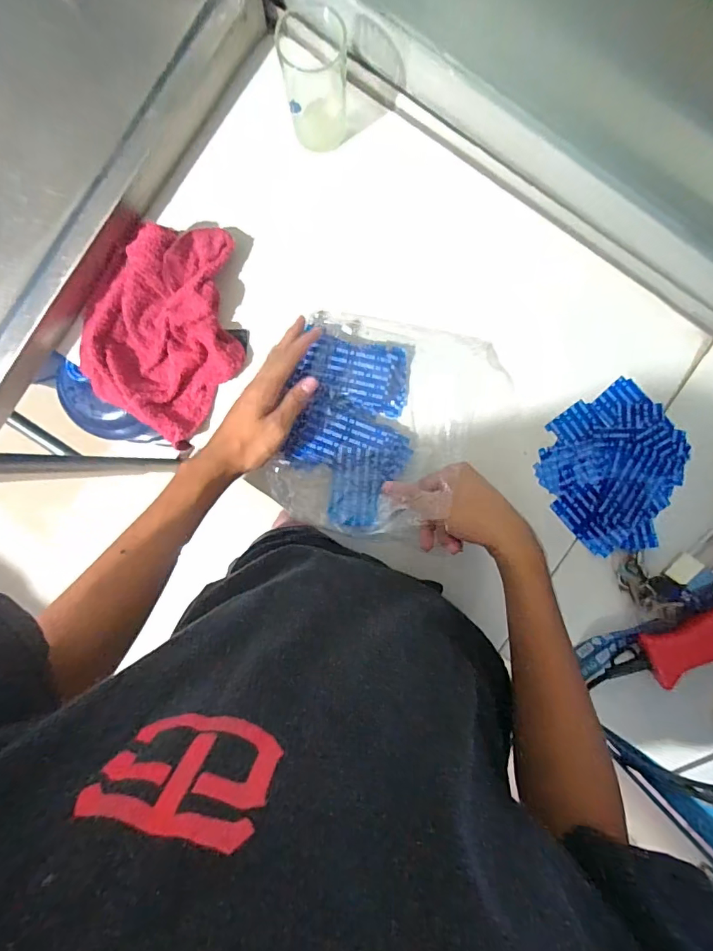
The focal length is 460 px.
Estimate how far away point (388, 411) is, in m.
0.458
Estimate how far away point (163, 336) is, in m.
0.453
